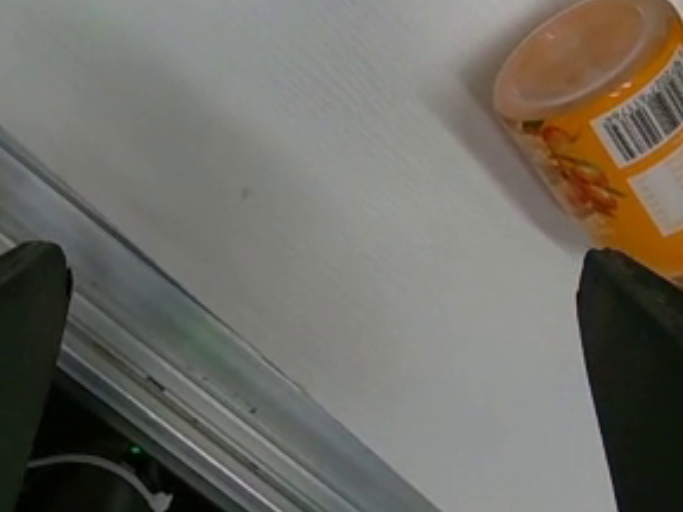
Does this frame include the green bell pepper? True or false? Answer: false
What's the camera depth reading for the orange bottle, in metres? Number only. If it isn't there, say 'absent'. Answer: 0.270
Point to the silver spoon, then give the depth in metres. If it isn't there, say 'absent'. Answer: absent
